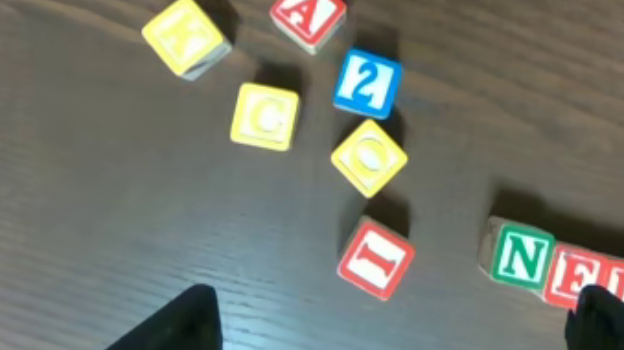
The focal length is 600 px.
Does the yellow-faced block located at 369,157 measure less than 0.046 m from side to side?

Yes

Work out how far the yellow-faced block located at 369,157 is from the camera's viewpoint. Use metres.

It's roughly 0.306 m from the lens.

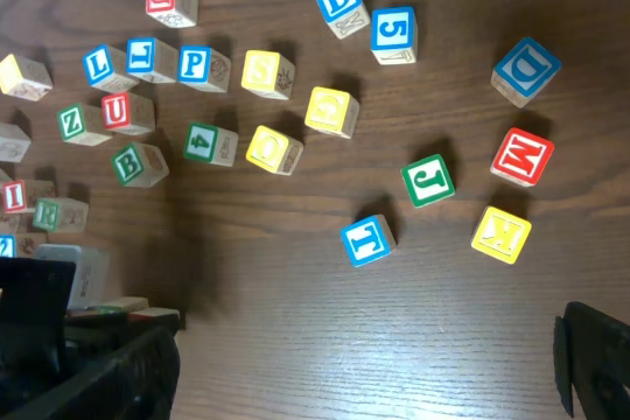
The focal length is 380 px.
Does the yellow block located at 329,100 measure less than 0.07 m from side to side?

Yes

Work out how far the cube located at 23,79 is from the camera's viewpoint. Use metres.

It's roughly 0.370 m from the lens.

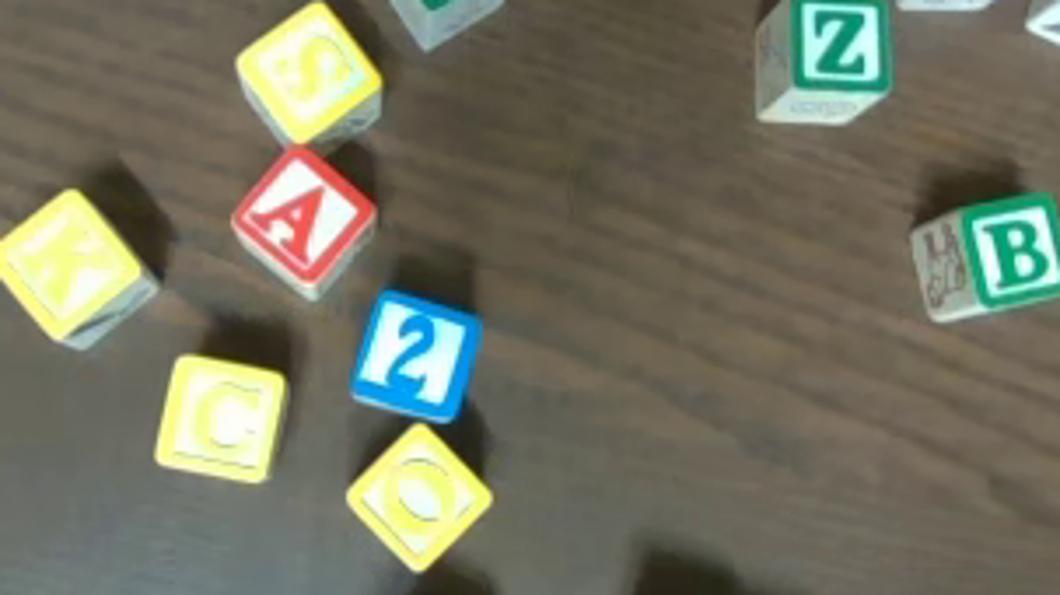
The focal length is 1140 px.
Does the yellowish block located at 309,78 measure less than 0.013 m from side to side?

No

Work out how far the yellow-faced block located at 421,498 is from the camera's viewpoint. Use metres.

It's roughly 0.307 m from the lens.

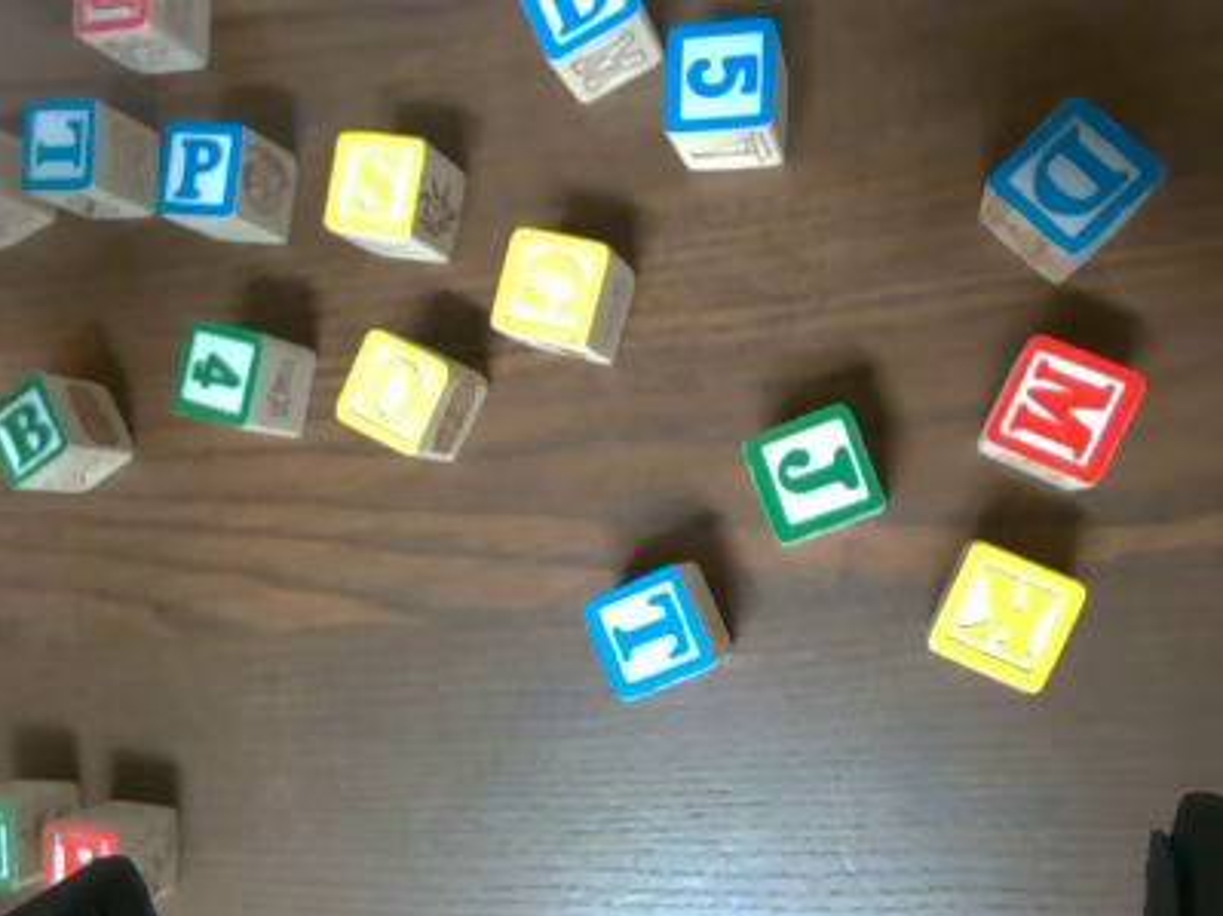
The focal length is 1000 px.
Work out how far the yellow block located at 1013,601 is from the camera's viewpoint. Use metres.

It's roughly 0.251 m from the lens.

